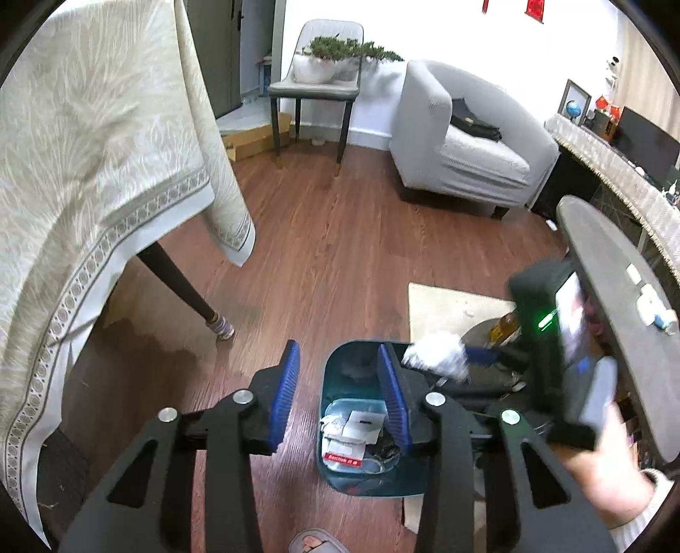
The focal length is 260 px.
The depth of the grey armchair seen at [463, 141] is 0.841 meters.
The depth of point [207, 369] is 0.581 meters.
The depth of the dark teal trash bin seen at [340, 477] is 0.450 meters.
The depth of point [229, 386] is 0.563 meters.
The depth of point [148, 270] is 0.744 meters.
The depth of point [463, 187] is 0.975 meters.
